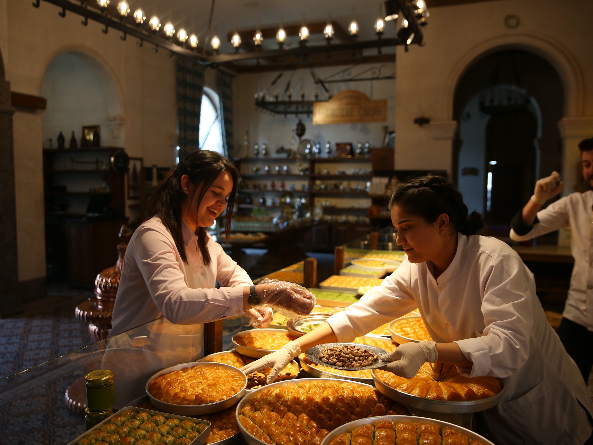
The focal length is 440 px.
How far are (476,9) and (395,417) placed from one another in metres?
7.42

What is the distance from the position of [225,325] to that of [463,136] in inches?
459

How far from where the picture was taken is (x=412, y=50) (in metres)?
7.39

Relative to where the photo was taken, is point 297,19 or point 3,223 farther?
point 297,19

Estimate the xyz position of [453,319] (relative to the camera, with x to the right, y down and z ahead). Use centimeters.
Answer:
(59, 37, 167)

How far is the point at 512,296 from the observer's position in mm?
1432

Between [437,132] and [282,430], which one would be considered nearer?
[282,430]

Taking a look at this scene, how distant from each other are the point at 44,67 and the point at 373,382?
6.83 meters

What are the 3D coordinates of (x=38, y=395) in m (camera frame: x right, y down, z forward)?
(-0.71, 0.47, 1.19)

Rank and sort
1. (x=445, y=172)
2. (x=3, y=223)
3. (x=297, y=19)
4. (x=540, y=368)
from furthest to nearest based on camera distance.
(x=297, y=19) > (x=445, y=172) > (x=3, y=223) > (x=540, y=368)

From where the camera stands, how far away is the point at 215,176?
1.84m

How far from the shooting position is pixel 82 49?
6992 mm

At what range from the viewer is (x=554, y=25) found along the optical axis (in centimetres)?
672

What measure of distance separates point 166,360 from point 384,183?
645 centimetres

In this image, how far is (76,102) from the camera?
8.06m

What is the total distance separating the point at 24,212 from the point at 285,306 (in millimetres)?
5933

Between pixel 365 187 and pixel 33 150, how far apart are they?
281 inches

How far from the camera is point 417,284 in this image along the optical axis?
71.1 inches

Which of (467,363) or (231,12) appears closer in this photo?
(467,363)

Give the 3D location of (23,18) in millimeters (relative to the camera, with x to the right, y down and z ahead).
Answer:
(-3805, -2841, 6024)

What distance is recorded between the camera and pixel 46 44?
6.37 m

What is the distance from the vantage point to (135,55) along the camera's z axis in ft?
26.9

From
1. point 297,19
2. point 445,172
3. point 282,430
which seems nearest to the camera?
point 282,430
